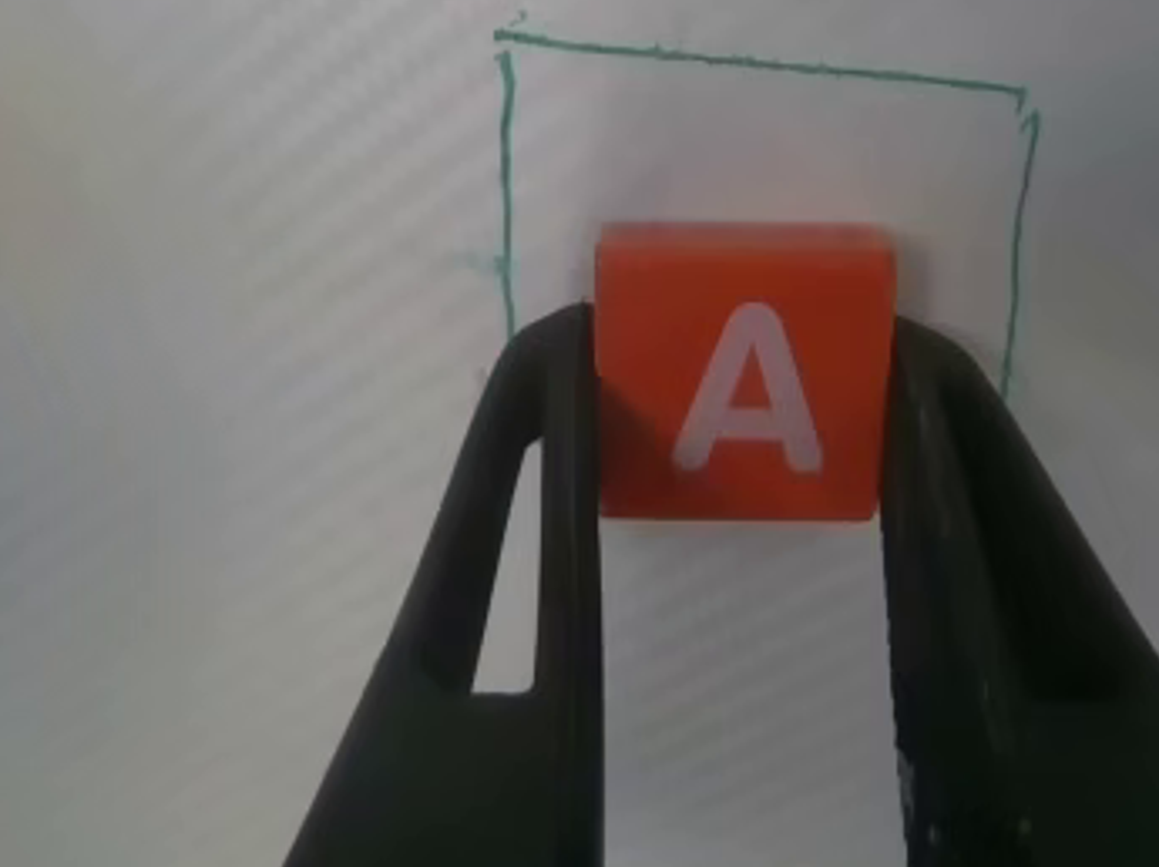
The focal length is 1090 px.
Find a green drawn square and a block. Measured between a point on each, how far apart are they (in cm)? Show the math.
Green drawn square: pixel (764, 65), depth ≈ 11.4 cm
Block: pixel (744, 374), depth ≈ 11.2 cm
Gap across the image ≈ 3.3 cm
Depth gap = 11.4 − 11.2 = 0.2 cm
Straight-line distance = √(gap across the image² + depth gap²) = √(3.3² + 0.2²) = 3.3 cm
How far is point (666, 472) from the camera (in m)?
0.115
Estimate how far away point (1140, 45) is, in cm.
11.0
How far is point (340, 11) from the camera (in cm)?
11.6
